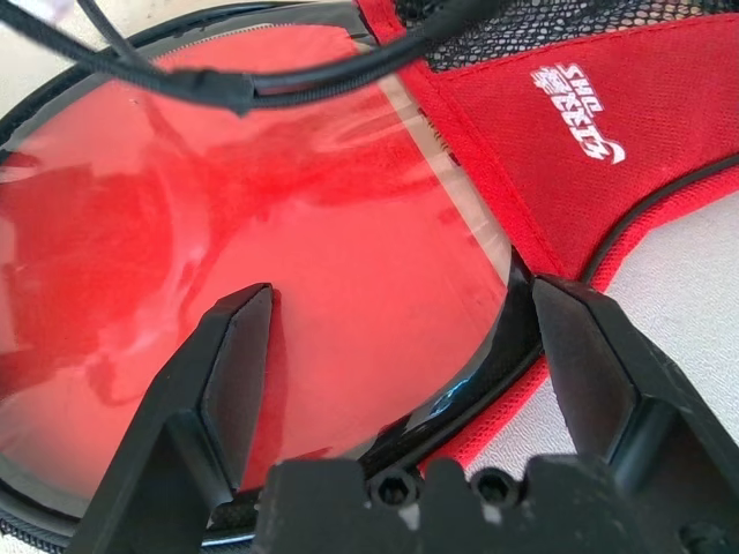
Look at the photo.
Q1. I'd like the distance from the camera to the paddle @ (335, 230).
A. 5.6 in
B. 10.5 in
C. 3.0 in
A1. A

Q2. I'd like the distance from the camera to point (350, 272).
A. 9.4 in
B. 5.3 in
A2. B

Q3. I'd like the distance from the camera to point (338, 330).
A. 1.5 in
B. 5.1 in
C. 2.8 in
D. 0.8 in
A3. B

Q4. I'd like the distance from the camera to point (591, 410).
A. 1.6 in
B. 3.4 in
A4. B

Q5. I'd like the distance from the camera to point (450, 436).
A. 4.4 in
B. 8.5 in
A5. A

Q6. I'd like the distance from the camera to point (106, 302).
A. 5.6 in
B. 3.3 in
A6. A

